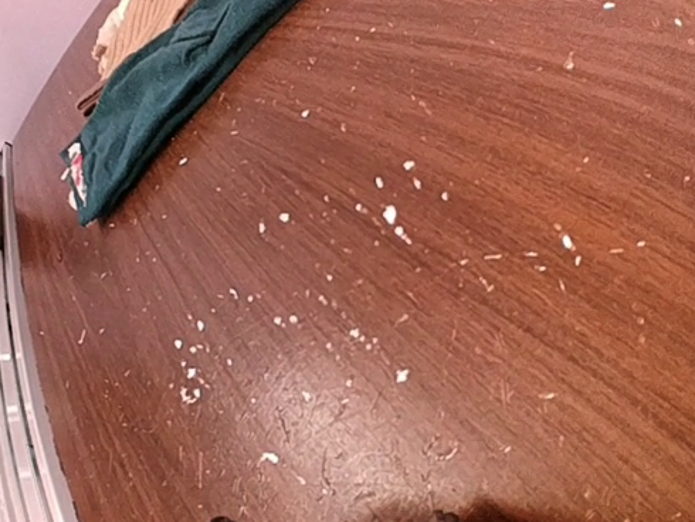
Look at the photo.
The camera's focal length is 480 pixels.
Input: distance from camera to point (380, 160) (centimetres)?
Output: 14.0
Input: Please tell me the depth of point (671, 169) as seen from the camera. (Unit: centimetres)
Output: 9.1
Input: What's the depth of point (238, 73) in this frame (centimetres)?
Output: 21.0
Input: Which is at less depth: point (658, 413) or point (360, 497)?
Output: point (658, 413)
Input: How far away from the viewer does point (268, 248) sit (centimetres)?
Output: 15.5
